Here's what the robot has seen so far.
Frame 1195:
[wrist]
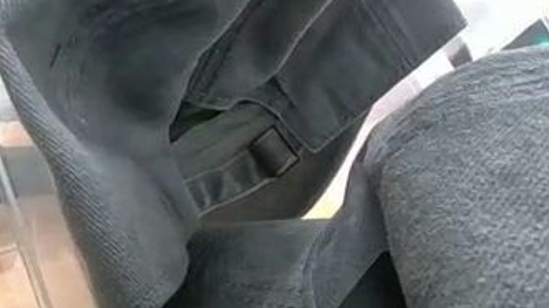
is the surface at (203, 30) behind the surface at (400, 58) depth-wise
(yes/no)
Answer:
No
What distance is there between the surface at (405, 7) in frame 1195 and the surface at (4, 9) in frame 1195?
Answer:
16.1 cm
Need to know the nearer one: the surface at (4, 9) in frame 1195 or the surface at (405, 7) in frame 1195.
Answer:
The surface at (4, 9) in frame 1195
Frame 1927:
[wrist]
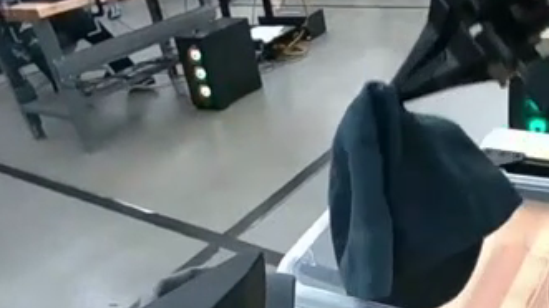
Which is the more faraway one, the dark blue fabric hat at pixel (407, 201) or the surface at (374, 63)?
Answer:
The surface at (374, 63)
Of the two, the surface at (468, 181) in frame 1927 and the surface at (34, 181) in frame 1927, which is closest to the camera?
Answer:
The surface at (468, 181) in frame 1927
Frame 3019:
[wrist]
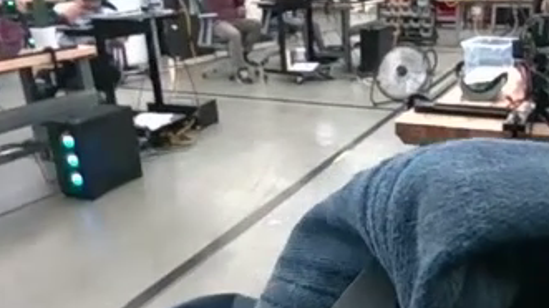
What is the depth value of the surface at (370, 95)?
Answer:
553.3 cm
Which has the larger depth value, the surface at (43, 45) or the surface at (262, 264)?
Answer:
The surface at (43, 45)
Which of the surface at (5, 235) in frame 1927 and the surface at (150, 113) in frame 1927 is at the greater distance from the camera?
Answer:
The surface at (150, 113) in frame 1927
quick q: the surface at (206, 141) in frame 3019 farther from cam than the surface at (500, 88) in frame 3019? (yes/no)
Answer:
Yes
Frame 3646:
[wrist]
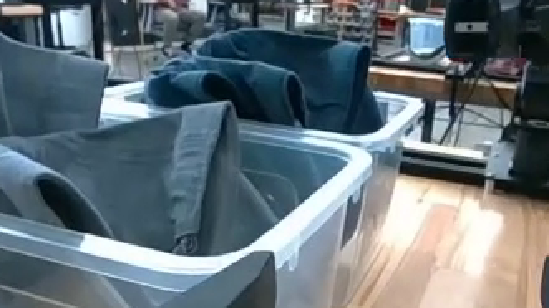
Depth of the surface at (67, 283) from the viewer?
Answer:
23.3 cm
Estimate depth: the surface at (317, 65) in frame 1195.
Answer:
23.5 cm
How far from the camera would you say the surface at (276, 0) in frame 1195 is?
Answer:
17.1 cm
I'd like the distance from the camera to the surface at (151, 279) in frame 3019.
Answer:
253.7 cm
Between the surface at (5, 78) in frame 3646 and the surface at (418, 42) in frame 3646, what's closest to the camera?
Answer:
The surface at (5, 78) in frame 3646
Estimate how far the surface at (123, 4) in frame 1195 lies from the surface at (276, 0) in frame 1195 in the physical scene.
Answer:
4.9 cm
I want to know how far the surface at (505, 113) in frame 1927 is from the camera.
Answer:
280.5 cm
